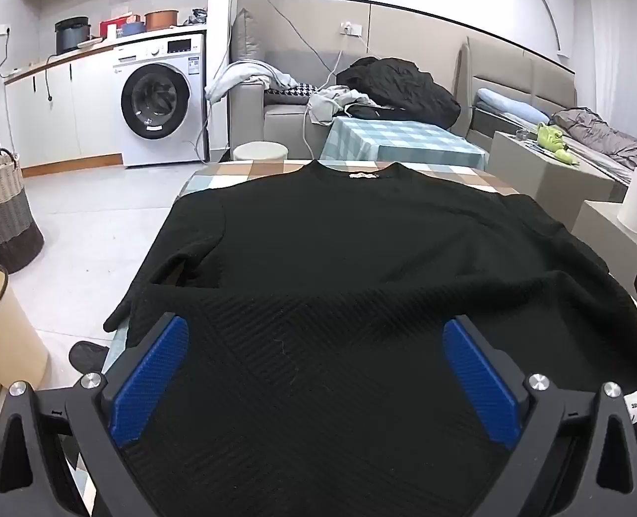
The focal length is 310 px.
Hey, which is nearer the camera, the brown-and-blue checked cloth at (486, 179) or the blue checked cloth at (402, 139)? Pretty sure it's the brown-and-blue checked cloth.
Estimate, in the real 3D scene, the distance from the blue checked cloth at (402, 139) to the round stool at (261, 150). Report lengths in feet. roughly 2.8 feet
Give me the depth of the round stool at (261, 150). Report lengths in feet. It's 5.7 feet away.
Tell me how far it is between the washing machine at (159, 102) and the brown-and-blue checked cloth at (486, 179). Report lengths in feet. 7.1 feet or so.
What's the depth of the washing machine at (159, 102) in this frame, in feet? Roughly 6.0 feet from the viewpoint.
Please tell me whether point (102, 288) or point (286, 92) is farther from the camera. Point (286, 92) sits farther back.
